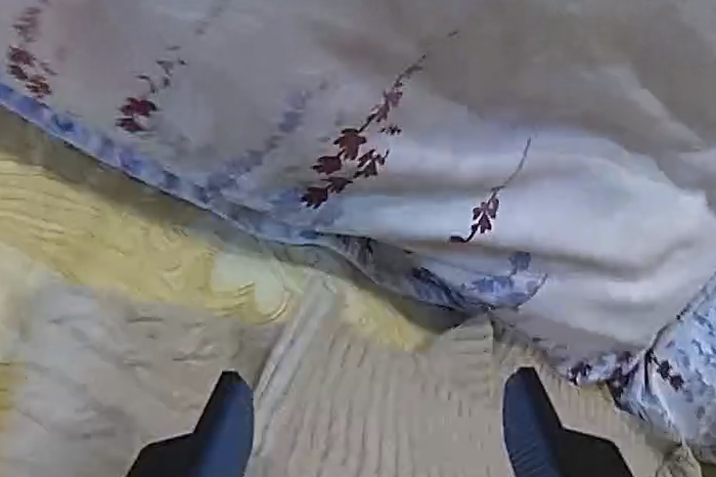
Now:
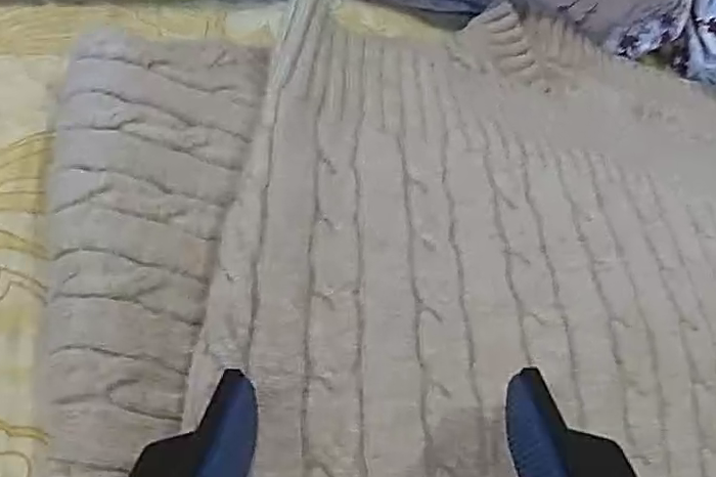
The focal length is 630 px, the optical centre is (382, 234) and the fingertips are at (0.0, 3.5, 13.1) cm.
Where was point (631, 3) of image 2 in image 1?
[602, 346]
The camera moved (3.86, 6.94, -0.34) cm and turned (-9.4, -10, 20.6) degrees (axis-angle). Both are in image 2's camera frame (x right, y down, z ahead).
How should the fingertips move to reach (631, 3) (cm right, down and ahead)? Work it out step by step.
Match in image 1: (602, 346)
Lens distortion: too large to triangulate
Estimated depth ~ 26.7 cm
Right of the camera ~ 11.8 cm
Down from the camera ~ -10.9 cm
From the fingertips = (right, down, depth) - fingertips = (11.8, -10.9, 26.7) - (0.0, 3.5, 13.1) = (11.8, -14.4, 13.6) cm
Between the fingers? no
